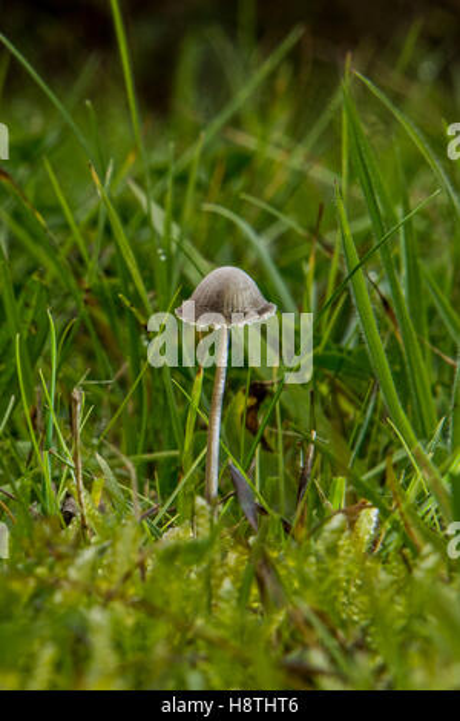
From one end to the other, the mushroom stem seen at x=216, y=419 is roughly 3.0 centimeters.
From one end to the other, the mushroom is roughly 3.8 centimeters.
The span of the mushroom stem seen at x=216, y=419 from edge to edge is 0.2 centimeters.
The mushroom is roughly 1.5 centimeters across.
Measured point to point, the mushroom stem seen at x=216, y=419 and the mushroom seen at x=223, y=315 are 1.8 centimeters apart.
